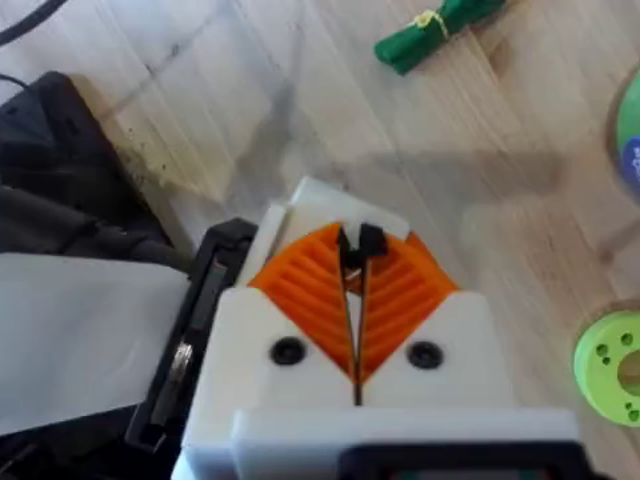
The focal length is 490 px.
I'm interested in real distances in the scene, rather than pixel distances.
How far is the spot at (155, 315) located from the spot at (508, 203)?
28.1 centimeters

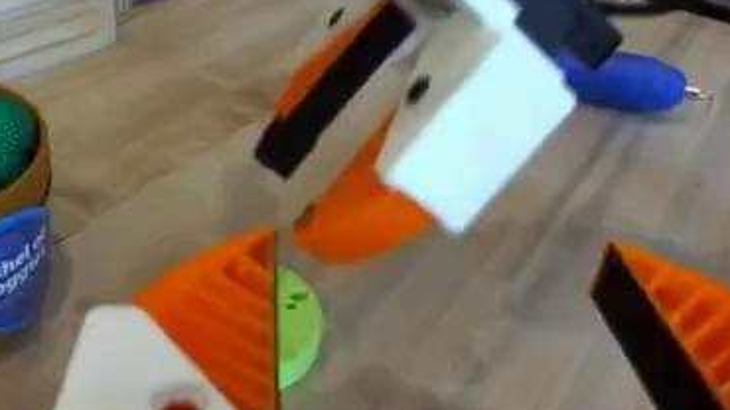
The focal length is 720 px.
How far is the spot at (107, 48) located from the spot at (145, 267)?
30.1 centimeters

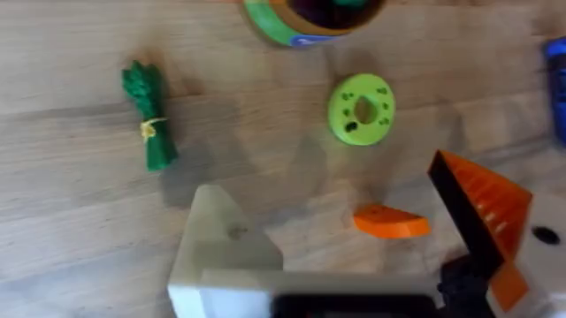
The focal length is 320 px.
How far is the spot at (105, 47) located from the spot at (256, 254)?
28.9 centimeters

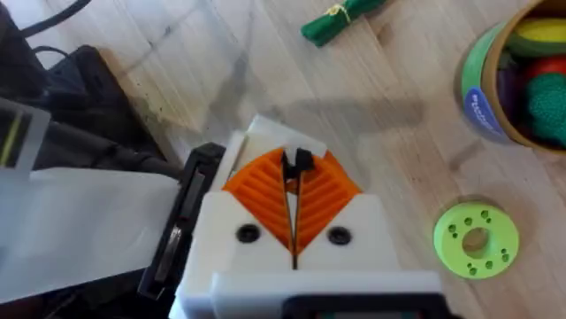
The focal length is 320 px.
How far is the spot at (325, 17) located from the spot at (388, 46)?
8.3 centimeters

